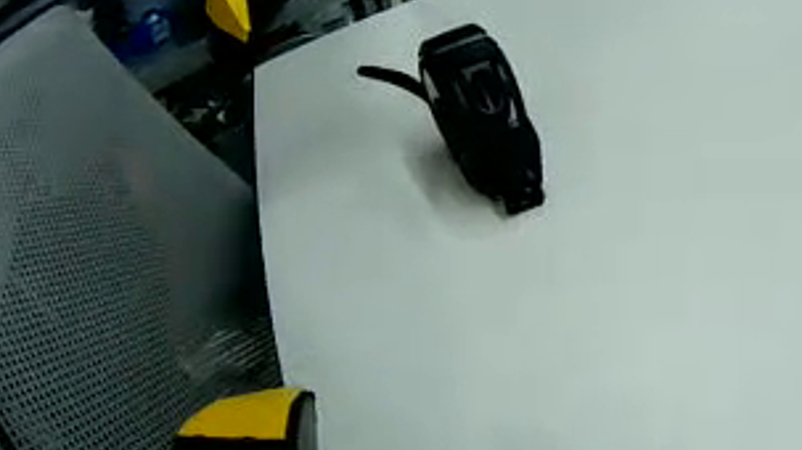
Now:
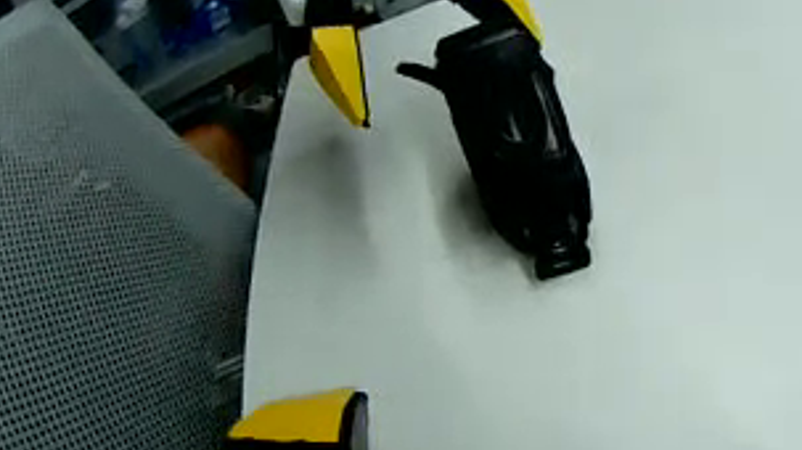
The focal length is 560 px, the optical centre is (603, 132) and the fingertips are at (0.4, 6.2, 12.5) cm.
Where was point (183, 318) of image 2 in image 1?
[200, 286]
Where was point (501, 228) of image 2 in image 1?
[472, 180]
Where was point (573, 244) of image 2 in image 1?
[533, 188]
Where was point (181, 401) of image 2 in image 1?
[213, 348]
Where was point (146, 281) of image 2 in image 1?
[166, 259]
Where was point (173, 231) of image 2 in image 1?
[186, 214]
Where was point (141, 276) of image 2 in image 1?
[161, 255]
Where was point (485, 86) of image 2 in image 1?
[461, 75]
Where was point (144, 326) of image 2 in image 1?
[167, 296]
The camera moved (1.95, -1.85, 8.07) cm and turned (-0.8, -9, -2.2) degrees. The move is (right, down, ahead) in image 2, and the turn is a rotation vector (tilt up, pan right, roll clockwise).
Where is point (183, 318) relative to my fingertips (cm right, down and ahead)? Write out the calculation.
In image 1: (200, 286)
Lens distortion: too large to triangulate
Depth by eye ≈ 20.7 cm
Right of the camera ≈ -20.6 cm
Down from the camera ≈ 9.2 cm
Offset = (right, down, depth) − fingertips = (-20.6, 9.2, 20.7) − (0.4, 6.2, 12.5) = (-21.0, 3.0, 8.2) cm
If I closed now, would that point be between the fingertips? no
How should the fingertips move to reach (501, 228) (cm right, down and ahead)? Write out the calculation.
In image 1: (472, 180)
Lens distortion: small
Without the rotation = (472, 180) rotated by (0.8, 9, 2.2) degrees = (561, 168)
Parallax in x = 561 − 501 = 60 px
Pixels from centre = 561 − 603 = -42 px
Depth = (focal length × move right − pixels from centre × move ahead) / parallax = (560 × 1.95 − (-42) × 8.07) / 60 = (1092 − (-338.94)) / 60 = 1430.94 / 60 = 23.8 cm
Right of the camera = (x − centre x) × depth / focal length = (501 − 603) × 23.8 / 560 = -4.3 cm
Down from the camera = (y − centre y) × depth / focal length = (228 − 132) × 23.8 / 560 = 4.1 cm
Offset = (right, down, depth) − fingertips = (-4.3, 4.1, 23.8) − (0.4, 6.2, 12.5) = (-4.7, -2.1, 11.3) cm
If I closed now, would that point be between the fingertips? no
